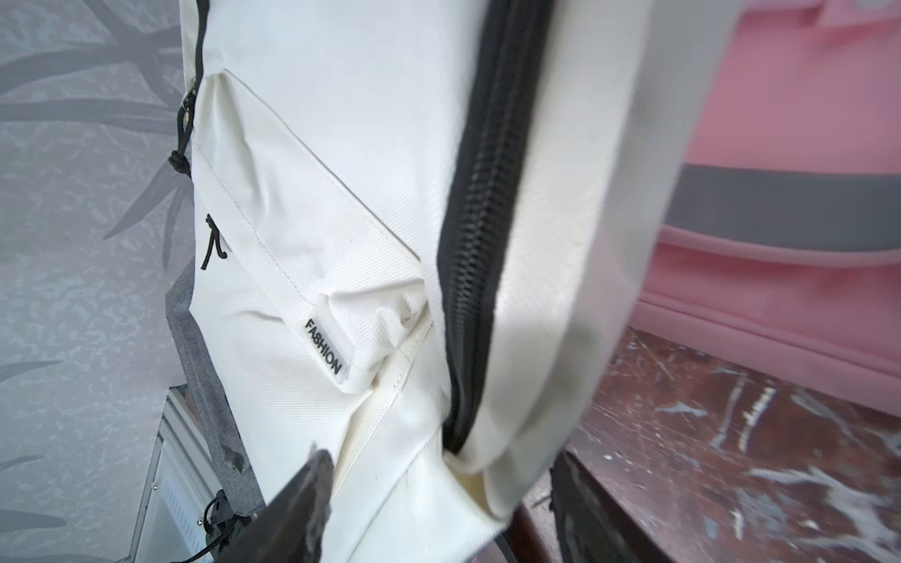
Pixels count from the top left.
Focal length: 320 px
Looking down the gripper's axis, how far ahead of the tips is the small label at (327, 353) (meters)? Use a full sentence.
Looking down the gripper's axis, the fingertips are behind the small label at (327, 353) by 0.059 m.
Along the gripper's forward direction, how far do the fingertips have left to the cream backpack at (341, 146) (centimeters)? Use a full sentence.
The forward offset of the cream backpack at (341, 146) from the gripper's fingertips along the approach axis is 8.2 cm.
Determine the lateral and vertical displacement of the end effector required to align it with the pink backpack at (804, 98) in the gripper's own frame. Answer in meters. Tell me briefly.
You'd move 0.148 m to the right and 0.093 m up.
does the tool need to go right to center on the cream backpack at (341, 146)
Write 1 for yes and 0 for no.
0
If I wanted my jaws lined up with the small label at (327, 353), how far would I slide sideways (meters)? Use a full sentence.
To be in line with the small label at (327, 353), the fingertips should slide 0.055 m to the left.
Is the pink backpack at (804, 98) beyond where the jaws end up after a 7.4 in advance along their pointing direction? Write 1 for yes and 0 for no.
0
